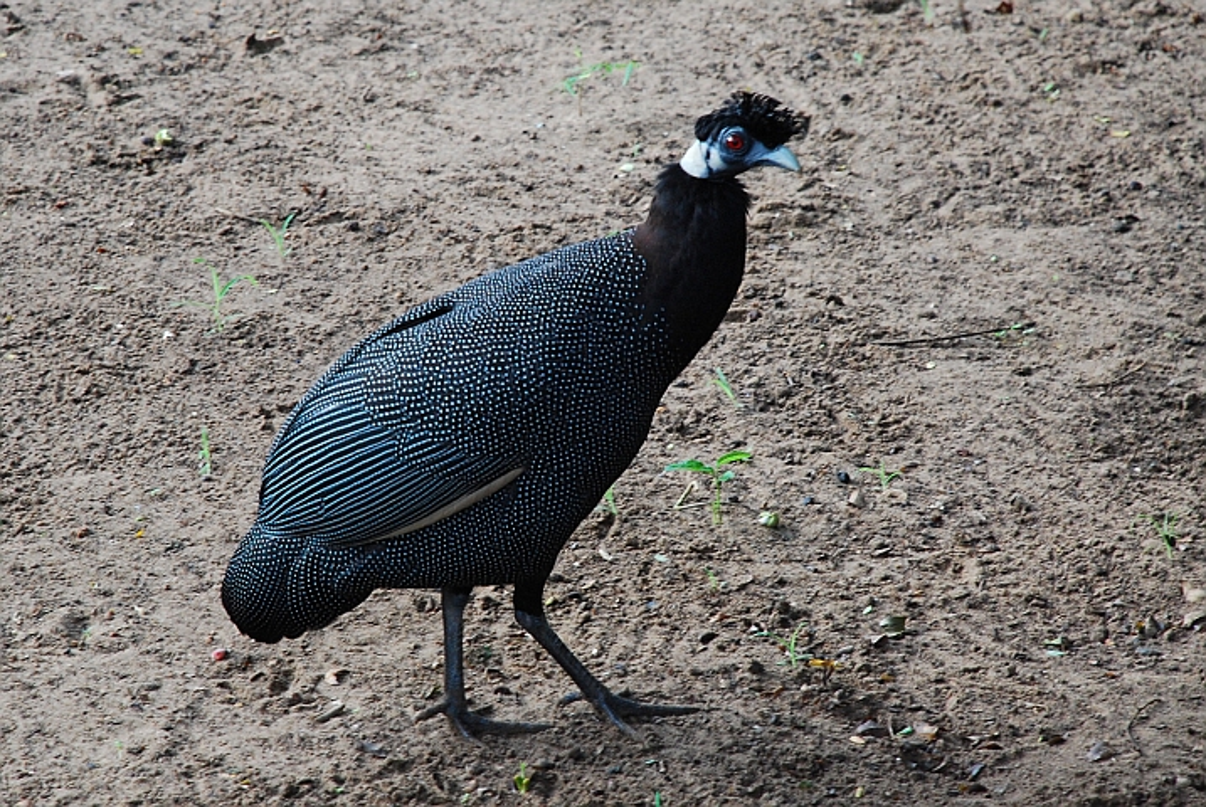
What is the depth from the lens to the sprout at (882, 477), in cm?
501.4
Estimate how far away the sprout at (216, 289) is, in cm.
530.7
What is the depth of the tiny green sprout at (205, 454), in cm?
504.0
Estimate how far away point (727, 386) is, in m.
5.154
